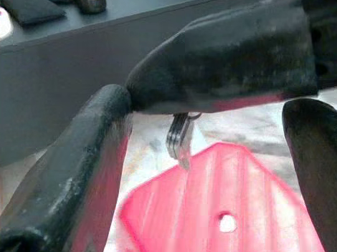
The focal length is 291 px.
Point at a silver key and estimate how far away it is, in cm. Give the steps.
Position in the image: (178, 139)
Edge pixels: (167, 134), (192, 140)
Size in pixels = √((192 − 167)² + (140 − 134)²) = 26 px
Physical size ≈ 1.1 cm
Distance = focal length × physical size / size in pixels = 291 × 1.1 / 26 = 12.3 cm
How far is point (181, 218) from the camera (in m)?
0.466
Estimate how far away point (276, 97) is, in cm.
8.4
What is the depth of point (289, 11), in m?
0.075
